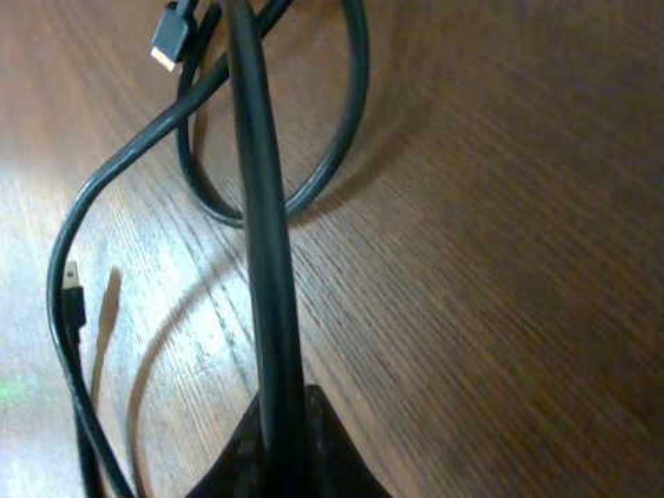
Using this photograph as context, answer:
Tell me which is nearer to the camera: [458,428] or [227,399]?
[458,428]

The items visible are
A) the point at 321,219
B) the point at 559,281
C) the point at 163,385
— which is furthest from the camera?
the point at 163,385

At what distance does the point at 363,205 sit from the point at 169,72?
0.140 m

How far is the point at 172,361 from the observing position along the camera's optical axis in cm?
17.1

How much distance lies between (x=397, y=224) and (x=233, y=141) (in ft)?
0.273

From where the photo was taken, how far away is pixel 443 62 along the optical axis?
0.423 feet

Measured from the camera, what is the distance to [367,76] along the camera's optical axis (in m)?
0.137

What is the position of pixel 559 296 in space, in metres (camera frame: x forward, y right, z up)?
(0.101, 0.049, -0.010)

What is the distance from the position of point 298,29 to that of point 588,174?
114mm

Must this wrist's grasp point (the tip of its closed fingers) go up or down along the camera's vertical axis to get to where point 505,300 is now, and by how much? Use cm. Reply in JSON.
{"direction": "up", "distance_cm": 2.2}

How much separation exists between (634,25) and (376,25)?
0.070m

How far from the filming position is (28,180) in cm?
29.8

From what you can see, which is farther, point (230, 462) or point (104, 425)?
point (104, 425)

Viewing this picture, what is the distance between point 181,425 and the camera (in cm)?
16.1

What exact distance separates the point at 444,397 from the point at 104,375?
0.157 m

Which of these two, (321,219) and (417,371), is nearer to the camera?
(417,371)

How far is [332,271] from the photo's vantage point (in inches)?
5.35

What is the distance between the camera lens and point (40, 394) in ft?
0.750

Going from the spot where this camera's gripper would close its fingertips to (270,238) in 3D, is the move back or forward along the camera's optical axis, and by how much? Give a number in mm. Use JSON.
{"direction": "back", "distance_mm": 23}

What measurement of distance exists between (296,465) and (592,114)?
0.097 meters

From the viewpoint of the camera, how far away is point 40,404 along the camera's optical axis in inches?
8.93

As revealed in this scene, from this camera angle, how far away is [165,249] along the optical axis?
0.615 ft

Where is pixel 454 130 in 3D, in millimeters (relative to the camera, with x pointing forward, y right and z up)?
(123, 32, 32)

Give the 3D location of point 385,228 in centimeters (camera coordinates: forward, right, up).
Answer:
(12.9, 1.5, 0.6)

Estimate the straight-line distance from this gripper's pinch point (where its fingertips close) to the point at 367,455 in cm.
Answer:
3.5

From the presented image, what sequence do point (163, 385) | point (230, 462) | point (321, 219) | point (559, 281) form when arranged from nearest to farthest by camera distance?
1. point (230, 462)
2. point (559, 281)
3. point (321, 219)
4. point (163, 385)

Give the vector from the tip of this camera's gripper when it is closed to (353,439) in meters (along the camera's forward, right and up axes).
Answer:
(0.027, 0.013, -0.017)
